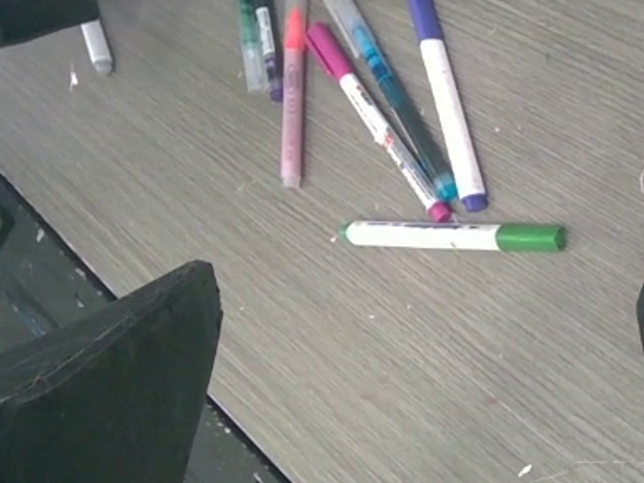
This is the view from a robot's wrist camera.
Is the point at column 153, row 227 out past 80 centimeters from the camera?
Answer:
no
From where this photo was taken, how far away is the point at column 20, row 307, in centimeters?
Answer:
approx. 57.8 centimeters
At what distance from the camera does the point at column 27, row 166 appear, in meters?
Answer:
approx. 0.590 meters
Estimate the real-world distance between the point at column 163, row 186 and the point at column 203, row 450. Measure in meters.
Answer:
approx. 0.169 meters
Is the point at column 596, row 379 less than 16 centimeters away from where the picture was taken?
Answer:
no
